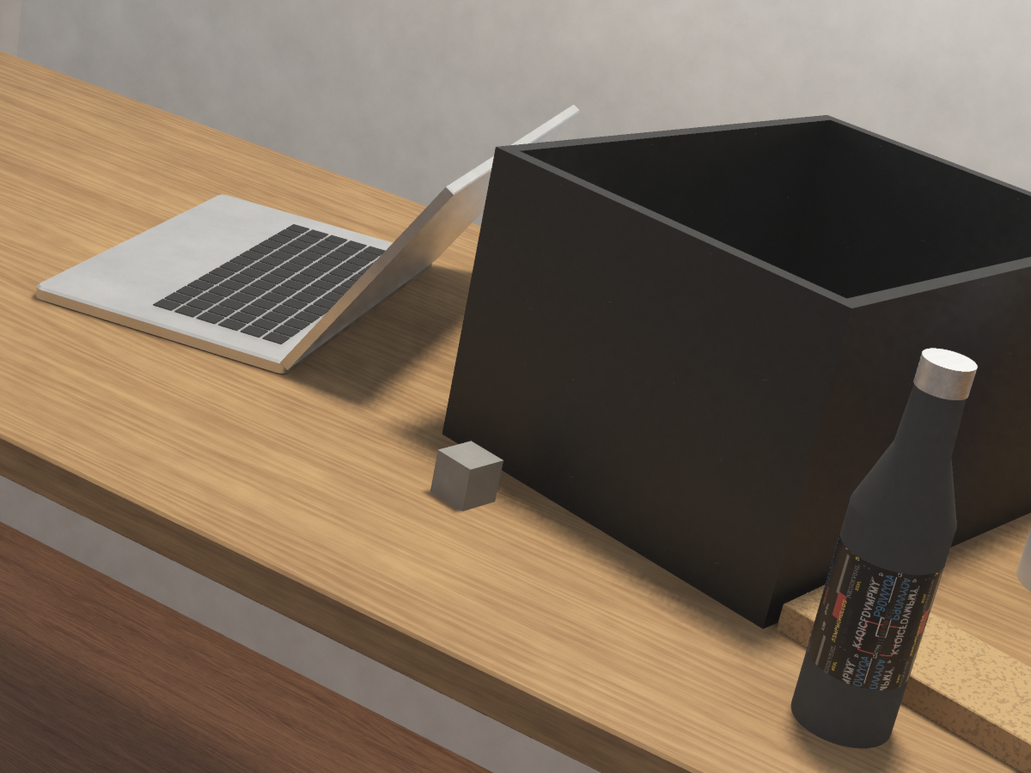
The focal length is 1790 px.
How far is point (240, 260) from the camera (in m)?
1.520
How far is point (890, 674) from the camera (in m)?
1.003
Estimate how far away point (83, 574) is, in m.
2.675
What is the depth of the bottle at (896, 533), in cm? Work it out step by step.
Real span: about 23.6 cm
Edge pixels: (831, 742), (953, 352)
Span in the image = sqrt((953 - 831)^2 + (742 - 352)^2) = 409 px
Depth = focal length * real span / span in the image = 1790 * 23.6 / 409 = 103.3 cm
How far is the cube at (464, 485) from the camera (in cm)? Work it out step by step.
Real span: about 4.9 cm
Edge pixels: (459, 510), (473, 442)
Span in the image = sqrt((473 - 459)^2 + (510 - 442)^2) = 69 px
Depth = focal length * real span / span in the image = 1790 * 4.9 / 69 = 127.1 cm
